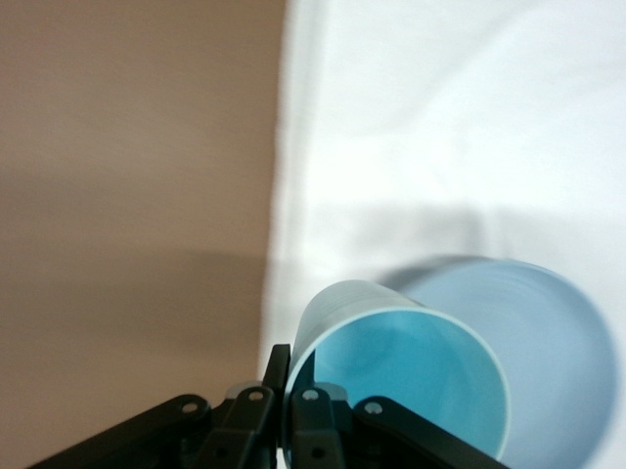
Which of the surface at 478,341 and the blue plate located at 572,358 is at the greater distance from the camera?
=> blue plate located at 572,358
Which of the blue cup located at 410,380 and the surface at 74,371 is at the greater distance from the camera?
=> surface at 74,371
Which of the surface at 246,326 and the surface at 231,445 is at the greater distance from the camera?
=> surface at 246,326
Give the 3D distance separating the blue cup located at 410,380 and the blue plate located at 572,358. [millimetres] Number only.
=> 172
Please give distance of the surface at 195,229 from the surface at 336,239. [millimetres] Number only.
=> 97
